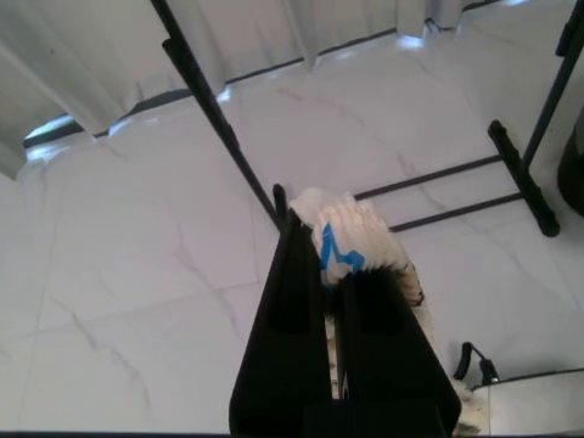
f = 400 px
If you measured straight from point (507, 218) to point (150, 327) with a ruler, what would you get?
approx. 1.10 meters
depth of point (507, 218)
approx. 1.12 meters
Farther one, point (110, 141) or point (150, 327)?
point (110, 141)
What's the camera's distance to point (56, 375)?
approx. 1.20 meters
Has point (262, 112) got more than 4 meters of space between it and the camera? Return a boolean.
false
From the camera, how far is point (371, 172)?
approx. 1.30 meters
